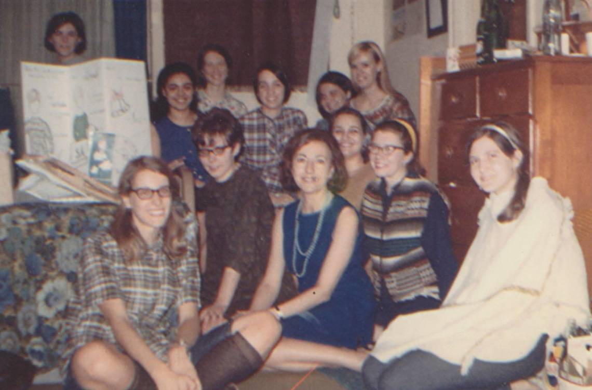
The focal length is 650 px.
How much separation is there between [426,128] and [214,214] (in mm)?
1148

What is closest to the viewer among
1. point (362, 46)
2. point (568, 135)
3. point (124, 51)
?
point (568, 135)

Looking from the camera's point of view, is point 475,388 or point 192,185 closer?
point 475,388

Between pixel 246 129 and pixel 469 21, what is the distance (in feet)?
4.31

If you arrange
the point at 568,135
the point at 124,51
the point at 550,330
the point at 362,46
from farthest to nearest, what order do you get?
1. the point at 124,51
2. the point at 362,46
3. the point at 568,135
4. the point at 550,330

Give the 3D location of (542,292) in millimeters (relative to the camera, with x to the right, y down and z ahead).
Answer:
(670, 266, 1768)

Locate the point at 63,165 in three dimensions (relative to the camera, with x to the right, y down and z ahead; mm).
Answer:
(-697, -89, 1945)

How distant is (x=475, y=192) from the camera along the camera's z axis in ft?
8.00

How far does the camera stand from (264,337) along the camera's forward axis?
1877 millimetres

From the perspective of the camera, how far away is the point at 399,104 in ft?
9.92

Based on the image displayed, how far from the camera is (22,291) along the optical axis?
1.88 metres

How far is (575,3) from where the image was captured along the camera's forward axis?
98.8 inches

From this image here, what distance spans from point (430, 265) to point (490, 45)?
0.90 meters

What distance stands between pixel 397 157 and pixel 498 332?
74 centimetres

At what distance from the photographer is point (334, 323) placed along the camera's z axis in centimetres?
215

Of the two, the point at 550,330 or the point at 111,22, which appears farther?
the point at 111,22

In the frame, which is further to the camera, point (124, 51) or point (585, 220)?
point (124, 51)

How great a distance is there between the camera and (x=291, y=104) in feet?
14.8

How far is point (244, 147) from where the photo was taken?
9.30 ft

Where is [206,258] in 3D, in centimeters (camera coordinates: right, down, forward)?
(-33, 23, 239)

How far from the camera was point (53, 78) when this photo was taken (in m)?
1.98

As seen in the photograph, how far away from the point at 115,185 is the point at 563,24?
1.65 meters

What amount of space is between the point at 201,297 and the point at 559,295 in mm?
1208
